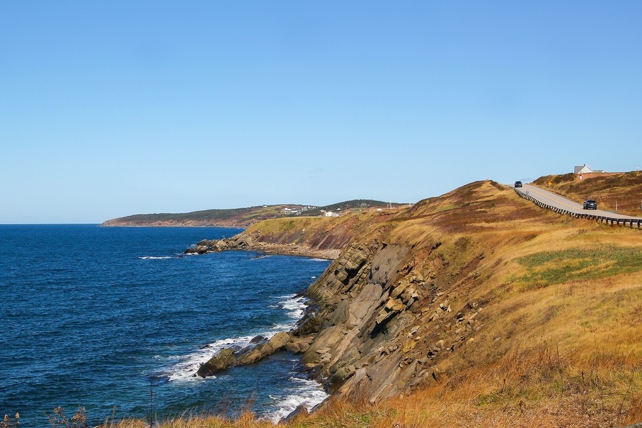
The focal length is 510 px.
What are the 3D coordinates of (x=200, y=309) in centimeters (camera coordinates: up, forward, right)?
(-1148, 6137, -1444)

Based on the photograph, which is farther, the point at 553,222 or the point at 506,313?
the point at 553,222

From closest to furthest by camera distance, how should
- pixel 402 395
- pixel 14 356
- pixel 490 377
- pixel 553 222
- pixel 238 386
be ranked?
pixel 490 377 < pixel 402 395 < pixel 238 386 < pixel 14 356 < pixel 553 222

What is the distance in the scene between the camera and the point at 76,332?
49221 millimetres

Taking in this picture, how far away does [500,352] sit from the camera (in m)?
20.0

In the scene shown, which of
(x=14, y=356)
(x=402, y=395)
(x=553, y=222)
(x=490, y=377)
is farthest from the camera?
(x=553, y=222)

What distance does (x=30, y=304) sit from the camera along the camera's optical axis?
206ft

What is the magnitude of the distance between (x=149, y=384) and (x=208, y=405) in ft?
21.0

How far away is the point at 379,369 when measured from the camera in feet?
95.6

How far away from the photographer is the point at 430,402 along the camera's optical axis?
16.2m

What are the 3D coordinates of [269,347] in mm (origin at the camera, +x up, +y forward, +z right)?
(-11224, 42713, -4322)

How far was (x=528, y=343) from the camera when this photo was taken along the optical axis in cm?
1902

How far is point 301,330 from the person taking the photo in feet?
155

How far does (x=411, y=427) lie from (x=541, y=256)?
23.1m

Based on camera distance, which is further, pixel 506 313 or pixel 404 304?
pixel 404 304

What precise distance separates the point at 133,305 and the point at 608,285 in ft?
181

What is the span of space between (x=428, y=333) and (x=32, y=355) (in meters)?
32.5

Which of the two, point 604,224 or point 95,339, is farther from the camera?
point 95,339

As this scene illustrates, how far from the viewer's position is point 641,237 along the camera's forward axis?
33.2m

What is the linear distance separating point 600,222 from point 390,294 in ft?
59.9

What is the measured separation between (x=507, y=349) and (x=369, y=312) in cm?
2319

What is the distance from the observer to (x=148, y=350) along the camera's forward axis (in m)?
43.7

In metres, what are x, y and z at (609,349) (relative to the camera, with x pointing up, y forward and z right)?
(-4.33, 16.04, 9.26)
